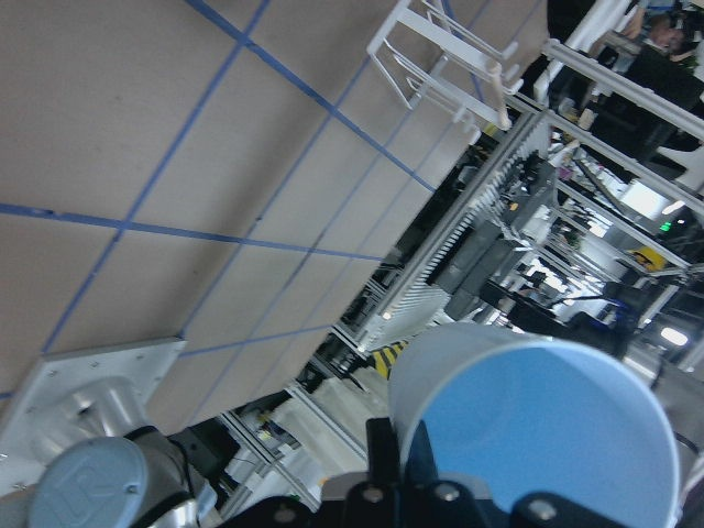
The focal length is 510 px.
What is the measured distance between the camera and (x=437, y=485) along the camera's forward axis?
0.116 m

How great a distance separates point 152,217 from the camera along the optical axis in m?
0.596

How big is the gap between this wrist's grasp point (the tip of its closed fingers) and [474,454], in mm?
60

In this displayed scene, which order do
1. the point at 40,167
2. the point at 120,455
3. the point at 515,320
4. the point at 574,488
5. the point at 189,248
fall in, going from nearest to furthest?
the point at 574,488, the point at 40,167, the point at 120,455, the point at 515,320, the point at 189,248

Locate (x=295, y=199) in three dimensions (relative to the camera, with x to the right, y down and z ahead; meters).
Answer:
(-0.098, -0.109, 0.835)

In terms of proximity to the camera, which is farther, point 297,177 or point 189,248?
point 297,177

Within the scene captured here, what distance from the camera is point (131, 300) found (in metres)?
0.667

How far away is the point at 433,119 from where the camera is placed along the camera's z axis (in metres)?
1.075

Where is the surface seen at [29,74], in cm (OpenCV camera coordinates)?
(-24.8, -14.6, 38.7)

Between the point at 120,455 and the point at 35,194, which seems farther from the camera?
the point at 120,455

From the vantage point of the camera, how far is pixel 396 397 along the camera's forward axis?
0.558 ft

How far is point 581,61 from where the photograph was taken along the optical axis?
1.277m

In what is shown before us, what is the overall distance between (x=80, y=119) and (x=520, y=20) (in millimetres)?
970

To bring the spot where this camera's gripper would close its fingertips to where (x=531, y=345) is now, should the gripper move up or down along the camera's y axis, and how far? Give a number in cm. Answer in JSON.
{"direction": "up", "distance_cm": 3.5}

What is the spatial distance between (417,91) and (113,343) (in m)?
0.636

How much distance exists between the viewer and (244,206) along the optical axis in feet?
2.402

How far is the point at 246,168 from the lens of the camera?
679 mm

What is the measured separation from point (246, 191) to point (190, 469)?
0.367 meters

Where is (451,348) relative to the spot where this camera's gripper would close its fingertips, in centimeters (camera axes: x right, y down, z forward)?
(1.8, -3.1, 0.2)

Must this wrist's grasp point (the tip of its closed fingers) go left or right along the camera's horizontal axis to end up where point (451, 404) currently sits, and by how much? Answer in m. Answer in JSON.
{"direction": "right", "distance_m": 0.027}

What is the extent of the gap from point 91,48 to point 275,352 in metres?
0.908

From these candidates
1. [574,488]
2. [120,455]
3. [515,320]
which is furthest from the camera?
[515,320]

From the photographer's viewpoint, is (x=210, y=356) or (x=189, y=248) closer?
(x=189, y=248)

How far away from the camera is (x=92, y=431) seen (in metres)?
0.664

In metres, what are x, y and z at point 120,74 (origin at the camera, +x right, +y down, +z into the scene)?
(-0.206, -0.169, 0.447)

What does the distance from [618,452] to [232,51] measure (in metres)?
0.509

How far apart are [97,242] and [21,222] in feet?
0.310
